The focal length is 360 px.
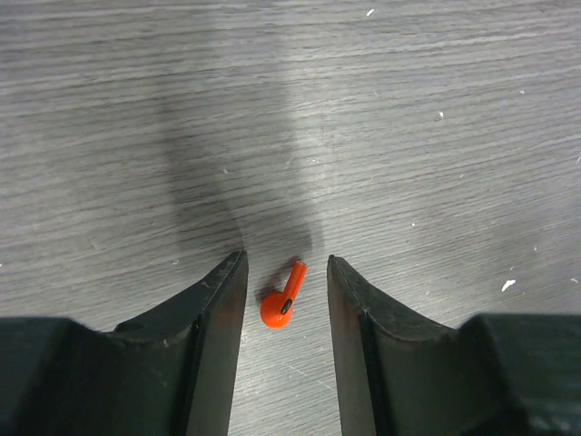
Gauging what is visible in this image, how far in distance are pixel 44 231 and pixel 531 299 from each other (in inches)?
10.87

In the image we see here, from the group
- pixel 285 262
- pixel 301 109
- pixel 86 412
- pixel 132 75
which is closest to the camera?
pixel 86 412

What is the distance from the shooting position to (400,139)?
0.498 ft

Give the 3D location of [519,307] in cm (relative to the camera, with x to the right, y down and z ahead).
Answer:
(15.3, 5.9, 23.6)

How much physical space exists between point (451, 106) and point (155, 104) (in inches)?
4.75

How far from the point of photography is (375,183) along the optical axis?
15.7 cm

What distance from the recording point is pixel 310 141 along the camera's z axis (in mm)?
139

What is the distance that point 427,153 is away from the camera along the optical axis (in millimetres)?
160

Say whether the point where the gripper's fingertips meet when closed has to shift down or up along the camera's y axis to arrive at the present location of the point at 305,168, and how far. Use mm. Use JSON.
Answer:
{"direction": "up", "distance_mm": 37}

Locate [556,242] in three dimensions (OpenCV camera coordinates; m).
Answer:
(0.166, 0.015, 0.219)

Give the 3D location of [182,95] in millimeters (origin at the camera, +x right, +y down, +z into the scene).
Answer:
(-36, -41, 118)

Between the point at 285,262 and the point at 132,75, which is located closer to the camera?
the point at 132,75

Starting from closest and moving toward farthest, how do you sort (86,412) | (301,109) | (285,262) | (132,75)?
(86,412) < (132,75) < (301,109) < (285,262)

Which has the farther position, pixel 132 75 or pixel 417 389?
pixel 132 75

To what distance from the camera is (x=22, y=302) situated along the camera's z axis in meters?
0.130

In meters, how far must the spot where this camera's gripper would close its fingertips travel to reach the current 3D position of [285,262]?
0.011

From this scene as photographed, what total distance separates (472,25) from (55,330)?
16.8cm

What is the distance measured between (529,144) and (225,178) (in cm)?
15.3

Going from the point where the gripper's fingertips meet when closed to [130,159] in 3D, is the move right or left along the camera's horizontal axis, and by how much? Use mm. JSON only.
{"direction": "left", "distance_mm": 53}

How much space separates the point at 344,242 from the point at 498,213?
9.2 cm

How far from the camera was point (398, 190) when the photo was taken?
6.41 inches

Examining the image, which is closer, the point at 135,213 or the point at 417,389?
the point at 417,389

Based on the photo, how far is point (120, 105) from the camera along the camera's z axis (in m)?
0.113

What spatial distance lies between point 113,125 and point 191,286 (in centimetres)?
5.9

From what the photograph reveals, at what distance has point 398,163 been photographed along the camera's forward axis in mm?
157

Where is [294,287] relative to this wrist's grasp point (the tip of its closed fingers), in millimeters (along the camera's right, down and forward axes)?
(4, 13, 9)

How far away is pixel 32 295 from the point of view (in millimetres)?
130
